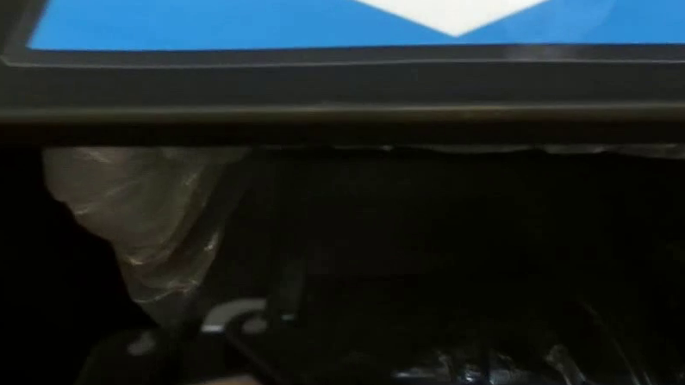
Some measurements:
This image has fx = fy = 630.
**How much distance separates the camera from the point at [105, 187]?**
about 27.3cm

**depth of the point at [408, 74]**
about 19.1cm

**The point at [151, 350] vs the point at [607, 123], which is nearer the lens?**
the point at [151, 350]

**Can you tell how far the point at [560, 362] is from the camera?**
about 54.4cm

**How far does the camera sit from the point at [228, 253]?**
about 39.9cm

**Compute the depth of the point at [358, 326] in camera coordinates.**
about 57.3cm

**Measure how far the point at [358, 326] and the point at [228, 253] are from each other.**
about 21.0cm

